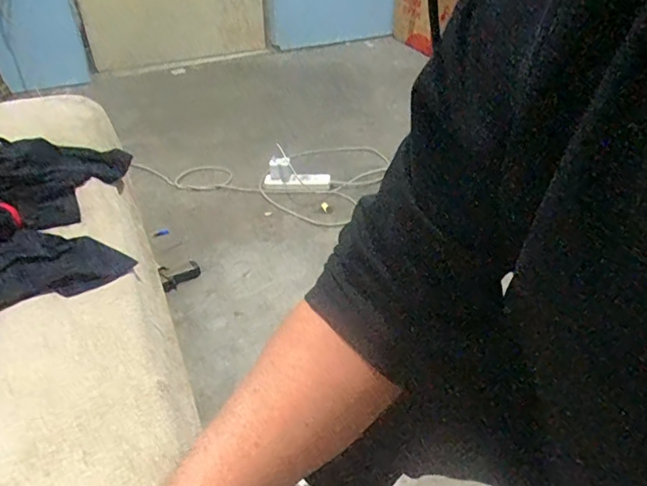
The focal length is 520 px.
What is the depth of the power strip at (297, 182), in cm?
146.0
